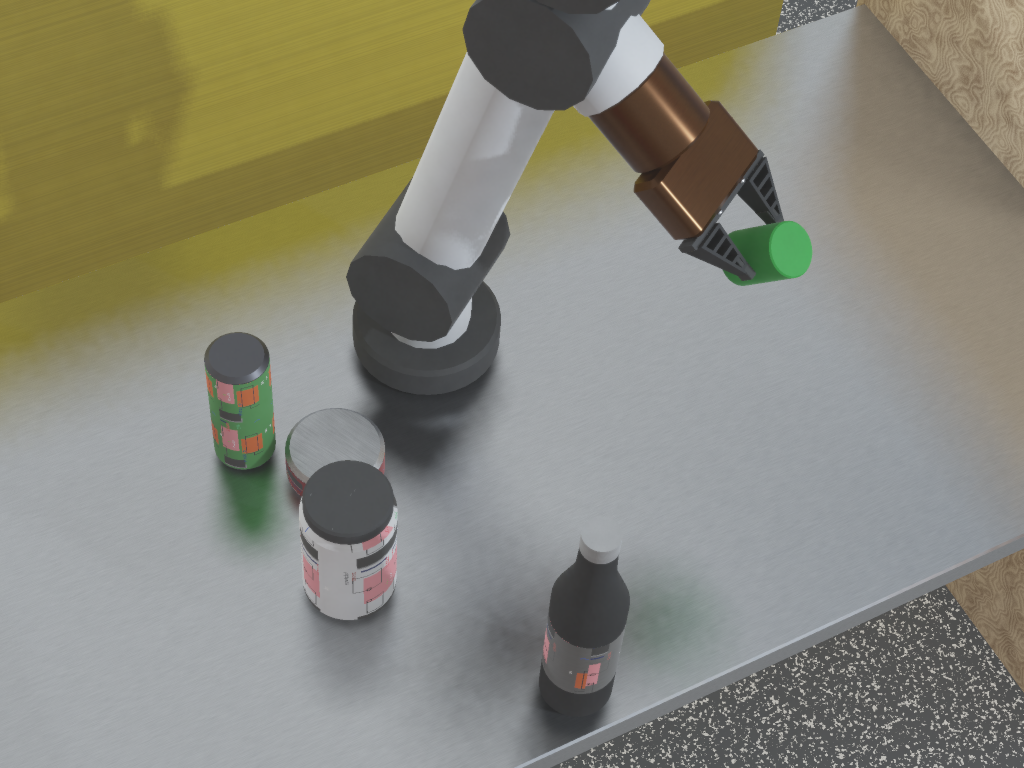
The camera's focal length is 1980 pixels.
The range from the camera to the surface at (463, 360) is 1.75 metres.
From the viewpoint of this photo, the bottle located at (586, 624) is 1.47 metres away.
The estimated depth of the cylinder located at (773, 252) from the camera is 1.47 metres.
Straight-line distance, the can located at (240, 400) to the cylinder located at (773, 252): 0.46 metres.
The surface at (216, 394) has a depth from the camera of 1.62 metres.
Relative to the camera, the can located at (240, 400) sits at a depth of 1.62 metres.
